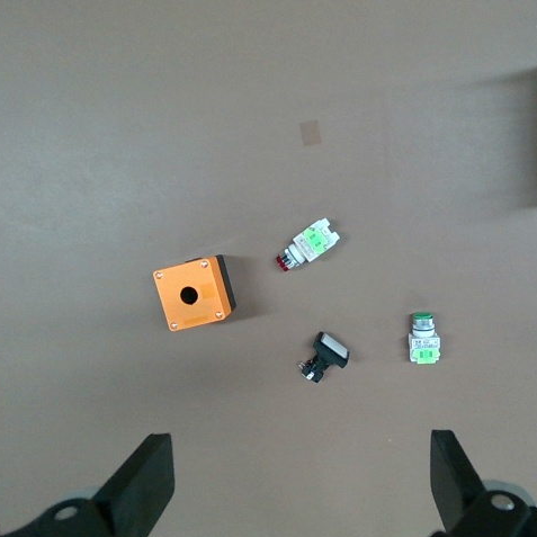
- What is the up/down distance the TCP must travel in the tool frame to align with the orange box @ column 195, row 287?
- 1.5 cm up
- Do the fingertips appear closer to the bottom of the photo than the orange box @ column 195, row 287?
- yes
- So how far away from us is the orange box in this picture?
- approximately 52.3 cm
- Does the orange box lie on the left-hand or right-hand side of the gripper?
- left
